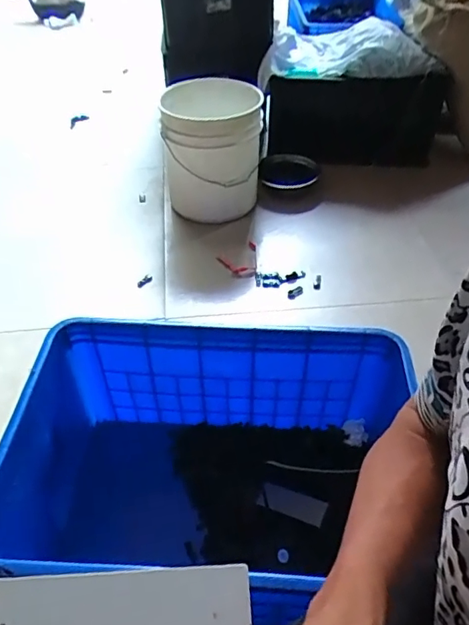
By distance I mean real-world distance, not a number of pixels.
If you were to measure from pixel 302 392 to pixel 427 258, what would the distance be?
701 mm

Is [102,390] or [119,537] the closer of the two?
[119,537]

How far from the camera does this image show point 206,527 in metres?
0.918

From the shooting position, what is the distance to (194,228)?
1.688 meters

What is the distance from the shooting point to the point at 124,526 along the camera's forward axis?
898 millimetres

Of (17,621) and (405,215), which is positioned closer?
(17,621)

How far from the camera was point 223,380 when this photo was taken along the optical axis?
3.086 feet

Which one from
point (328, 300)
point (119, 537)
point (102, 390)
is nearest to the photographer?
point (119, 537)

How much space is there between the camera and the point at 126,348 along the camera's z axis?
0.909 metres

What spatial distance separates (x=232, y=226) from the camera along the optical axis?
5.336 feet

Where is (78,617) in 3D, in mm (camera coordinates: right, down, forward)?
(-101, 197, 322)

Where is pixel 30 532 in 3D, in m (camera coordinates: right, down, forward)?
(-0.344, 0.372, 0.841)

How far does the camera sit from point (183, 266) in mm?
1468

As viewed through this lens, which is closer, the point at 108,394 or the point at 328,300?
the point at 108,394

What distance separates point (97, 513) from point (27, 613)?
60.8 centimetres

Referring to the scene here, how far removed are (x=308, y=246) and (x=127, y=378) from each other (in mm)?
761

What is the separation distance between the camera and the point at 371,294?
1.379 m

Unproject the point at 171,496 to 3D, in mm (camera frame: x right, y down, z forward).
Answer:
(-120, 350, 948)

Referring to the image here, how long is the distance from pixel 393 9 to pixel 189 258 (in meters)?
1.416

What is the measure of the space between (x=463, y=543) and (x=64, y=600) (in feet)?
0.832

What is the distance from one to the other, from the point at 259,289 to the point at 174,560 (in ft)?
2.481

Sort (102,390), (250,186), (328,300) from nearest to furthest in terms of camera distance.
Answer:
(102,390), (328,300), (250,186)

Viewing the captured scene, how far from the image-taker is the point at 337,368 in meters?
0.908
